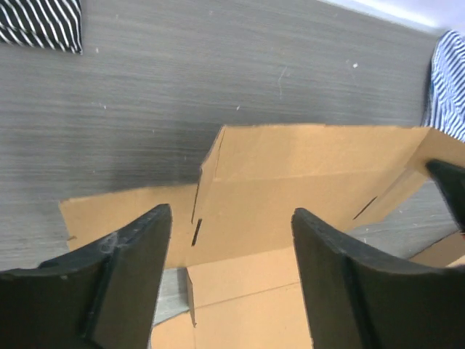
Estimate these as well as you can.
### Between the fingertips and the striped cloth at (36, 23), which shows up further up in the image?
the striped cloth at (36, 23)

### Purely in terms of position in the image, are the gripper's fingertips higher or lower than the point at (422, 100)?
lower

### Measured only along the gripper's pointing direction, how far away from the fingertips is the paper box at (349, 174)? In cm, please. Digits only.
12.7

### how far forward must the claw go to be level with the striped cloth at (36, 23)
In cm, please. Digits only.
24.7

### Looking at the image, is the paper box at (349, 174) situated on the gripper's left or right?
right

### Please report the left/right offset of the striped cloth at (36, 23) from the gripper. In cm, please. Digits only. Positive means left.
21.8

